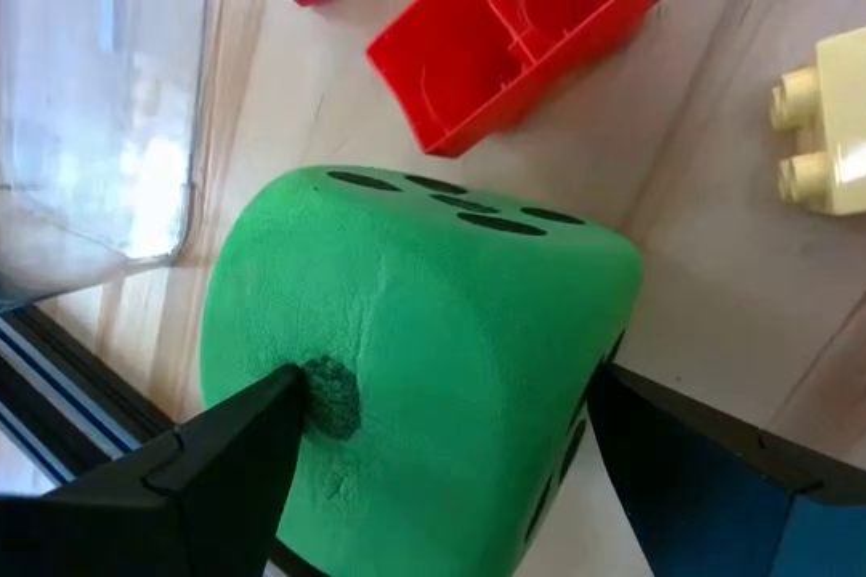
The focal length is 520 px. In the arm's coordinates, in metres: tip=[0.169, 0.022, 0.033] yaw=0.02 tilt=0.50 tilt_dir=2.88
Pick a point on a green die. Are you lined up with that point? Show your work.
Green die: at (432, 321)
Spot straight below the gripper: (451, 384)
Gap right in the image ≈ 0.006 m, ignoring height (the point only appears left of the landing spot because of the viewpoint)
Gap up in the image ≈ 0.020 m
Image right, in the arm's axes = (cos(yaw), sin(yaw)) = (cos(0.02), sin(0.02)) = (1.000, 0.020)
Image up, in the arm's axes = (-sin(yaw), cos(yaw)) = (-0.020, 1.000)
Move = gap right · image right + gap up · image up = 0.006 · (1.000, 0.020) + 0.020 · (-0.020, 1.000) = (0.006, 0.020) m
New position = tip + move = (0.169, 0.022) + (0.006, 0.020) = (0.175, 0.042) m
Length of the move = √(0.006² + 0.020²) = 0.021 m
Lined up (within 0.02 m)? 0.021 ≥ 0.02, so no
